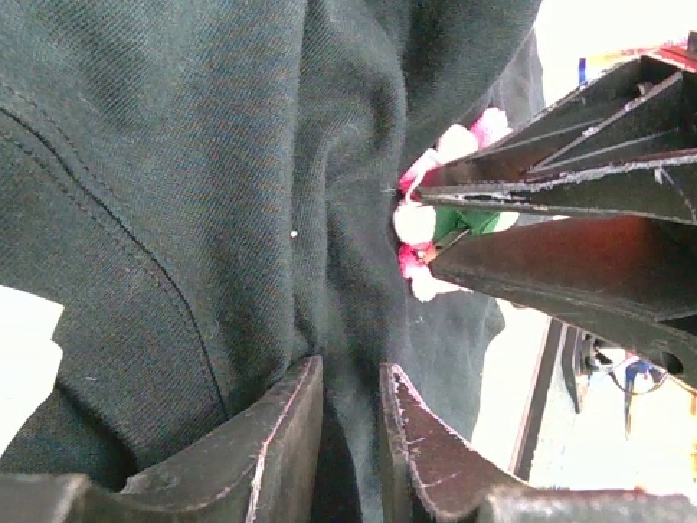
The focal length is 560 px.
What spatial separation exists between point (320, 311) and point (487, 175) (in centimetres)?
6.5

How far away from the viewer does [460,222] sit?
0.19 meters

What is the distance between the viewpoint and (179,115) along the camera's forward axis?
0.11 meters

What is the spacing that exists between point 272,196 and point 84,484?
8.6 centimetres

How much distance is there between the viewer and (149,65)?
0.10 m

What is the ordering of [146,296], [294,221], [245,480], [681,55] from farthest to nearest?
[681,55], [294,221], [146,296], [245,480]

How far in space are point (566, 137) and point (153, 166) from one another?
122 millimetres

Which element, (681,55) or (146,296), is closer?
(146,296)

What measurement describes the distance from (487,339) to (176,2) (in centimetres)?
21.8

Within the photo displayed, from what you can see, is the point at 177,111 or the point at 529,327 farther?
the point at 529,327

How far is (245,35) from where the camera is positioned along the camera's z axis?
0.11 m

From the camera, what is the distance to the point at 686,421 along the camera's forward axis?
89.0cm

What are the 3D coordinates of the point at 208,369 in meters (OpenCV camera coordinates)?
(-0.029, 0.023, 0.118)

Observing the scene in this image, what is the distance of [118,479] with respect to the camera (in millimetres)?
102

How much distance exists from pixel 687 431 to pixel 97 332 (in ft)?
3.42

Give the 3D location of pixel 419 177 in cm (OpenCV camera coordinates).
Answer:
(2.2, -2.6, 17.6)

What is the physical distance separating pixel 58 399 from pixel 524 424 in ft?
1.11

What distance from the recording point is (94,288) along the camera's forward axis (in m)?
0.10

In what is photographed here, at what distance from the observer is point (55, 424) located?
9.2 cm

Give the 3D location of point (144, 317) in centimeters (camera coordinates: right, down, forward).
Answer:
(-3.7, 1.0, 10.5)

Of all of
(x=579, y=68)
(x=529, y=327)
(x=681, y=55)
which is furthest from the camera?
(x=579, y=68)

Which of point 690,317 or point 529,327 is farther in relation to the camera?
point 529,327

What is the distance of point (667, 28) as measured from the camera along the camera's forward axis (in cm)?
49.5
